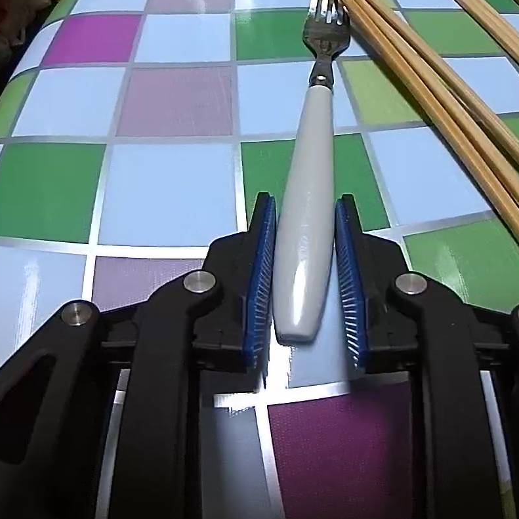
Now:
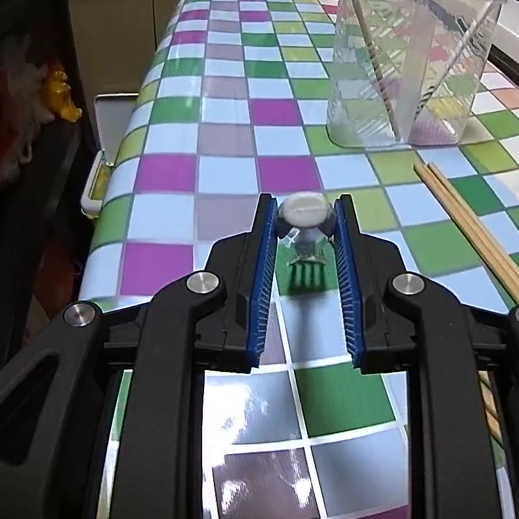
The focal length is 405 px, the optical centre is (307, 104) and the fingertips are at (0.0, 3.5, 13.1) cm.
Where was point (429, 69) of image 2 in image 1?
out of view
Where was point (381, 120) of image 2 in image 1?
out of view
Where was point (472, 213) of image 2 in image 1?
[491, 9]
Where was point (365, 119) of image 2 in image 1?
out of view
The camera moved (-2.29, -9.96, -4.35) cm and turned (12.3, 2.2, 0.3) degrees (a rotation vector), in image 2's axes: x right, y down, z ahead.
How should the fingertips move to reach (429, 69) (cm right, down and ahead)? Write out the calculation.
In image 1: out of view, so can't triangulate
Depth ≈ 34.7 cm
Right of the camera ≈ 10.9 cm
Down from the camera ≈ -3.1 cm
From the fingertips = (right, down, depth) - fingertips = (10.9, -3.1, 34.7) - (0.0, 3.5, 13.1) = (10.9, -6.6, 21.6) cm
Between the fingers? no
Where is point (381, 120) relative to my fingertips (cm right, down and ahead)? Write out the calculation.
In image 1: out of view, so can't triangulate
Depth ≈ 36.8 cm
Right of the camera = (x - centre x) × depth / focal length = (381 - 307) × 36.8 / 405 = 6.7 cm
Down from the camera = (y - centre y) × depth / focal length = (120 - 104) × 36.8 / 405 = 1.5 cm
From the fingertips = (right, down, depth) - fingertips = (6.7, 1.5, 36.8) - (0.0, 3.5, 13.1) = (6.7, -2.0, 23.7) cm
Between the fingers? no
